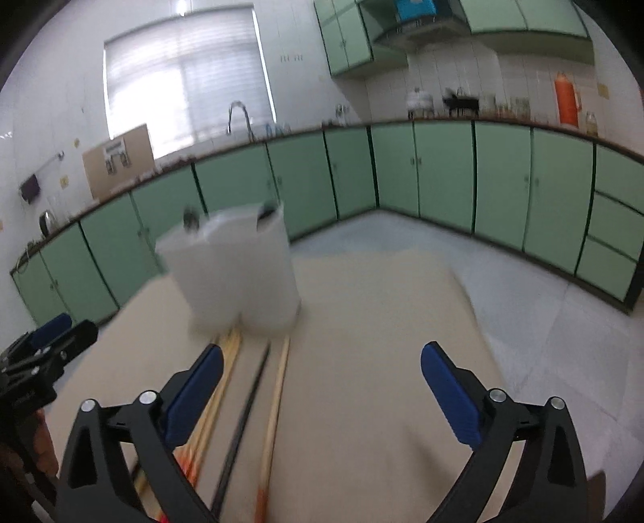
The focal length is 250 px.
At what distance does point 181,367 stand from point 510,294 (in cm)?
125.6

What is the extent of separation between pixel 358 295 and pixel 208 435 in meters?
0.236

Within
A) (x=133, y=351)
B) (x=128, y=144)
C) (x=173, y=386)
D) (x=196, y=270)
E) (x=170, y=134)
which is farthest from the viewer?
(x=170, y=134)

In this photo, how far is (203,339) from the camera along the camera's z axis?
0.285m

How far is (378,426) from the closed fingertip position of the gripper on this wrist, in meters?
0.097

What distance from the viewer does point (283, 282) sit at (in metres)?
0.245

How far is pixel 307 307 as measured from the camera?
1.011 ft

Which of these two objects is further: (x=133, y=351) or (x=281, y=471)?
(x=133, y=351)

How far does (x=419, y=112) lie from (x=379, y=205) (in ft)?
2.996

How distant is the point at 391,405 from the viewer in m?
0.174

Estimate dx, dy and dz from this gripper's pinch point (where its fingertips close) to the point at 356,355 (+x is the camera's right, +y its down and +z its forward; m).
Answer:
(0.033, 0.043, 0.100)

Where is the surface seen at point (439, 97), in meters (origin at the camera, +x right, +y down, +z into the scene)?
(1.004, -1.500, 1.535)

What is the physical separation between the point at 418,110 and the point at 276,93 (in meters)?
1.247

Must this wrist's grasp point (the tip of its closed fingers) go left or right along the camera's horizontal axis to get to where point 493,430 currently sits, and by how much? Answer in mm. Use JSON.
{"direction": "right", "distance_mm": 47}

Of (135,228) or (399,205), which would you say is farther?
(399,205)

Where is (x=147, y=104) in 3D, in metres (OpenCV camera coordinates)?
(-1.420, -1.376, 1.271)

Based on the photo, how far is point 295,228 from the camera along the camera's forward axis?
1.776 m

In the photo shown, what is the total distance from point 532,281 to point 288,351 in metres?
1.337

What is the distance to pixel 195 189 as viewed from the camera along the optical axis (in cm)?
133.8

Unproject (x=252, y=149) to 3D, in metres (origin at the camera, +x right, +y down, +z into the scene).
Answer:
(-0.446, -0.799, 1.400)

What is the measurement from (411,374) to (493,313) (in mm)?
935

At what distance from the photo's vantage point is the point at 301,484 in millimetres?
127

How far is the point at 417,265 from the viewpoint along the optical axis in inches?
13.60

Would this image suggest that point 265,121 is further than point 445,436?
Yes

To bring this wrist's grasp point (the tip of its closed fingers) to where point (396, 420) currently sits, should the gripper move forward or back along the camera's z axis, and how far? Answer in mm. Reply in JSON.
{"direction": "forward", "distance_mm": 33}

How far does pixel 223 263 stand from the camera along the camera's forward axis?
22.8 centimetres

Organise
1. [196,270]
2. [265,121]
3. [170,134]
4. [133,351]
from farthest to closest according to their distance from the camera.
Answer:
[265,121] > [170,134] > [133,351] > [196,270]
